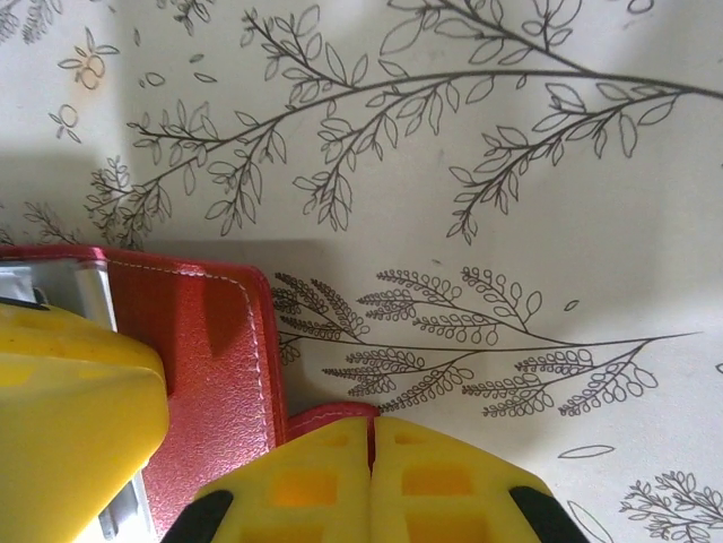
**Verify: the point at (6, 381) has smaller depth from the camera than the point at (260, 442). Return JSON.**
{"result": true}

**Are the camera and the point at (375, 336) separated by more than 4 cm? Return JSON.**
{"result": true}

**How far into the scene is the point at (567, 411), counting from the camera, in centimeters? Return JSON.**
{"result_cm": 9.2}

